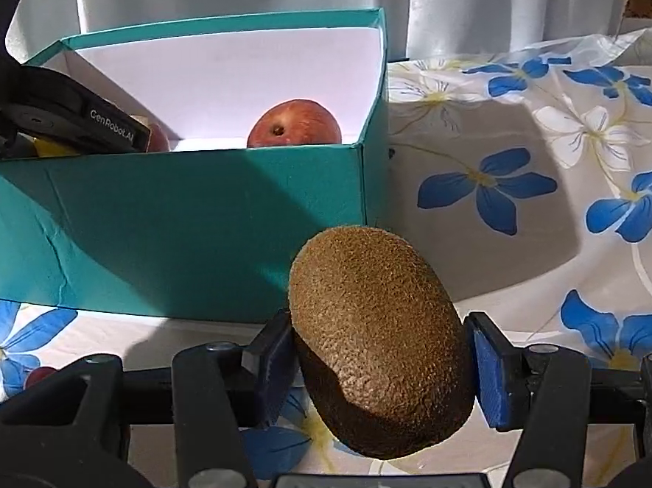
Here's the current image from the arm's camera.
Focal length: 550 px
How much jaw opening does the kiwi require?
Approximately 3.7 cm.

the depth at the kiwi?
I'd say 11.4 cm.

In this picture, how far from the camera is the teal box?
The camera is 25.2 cm from the teal box.

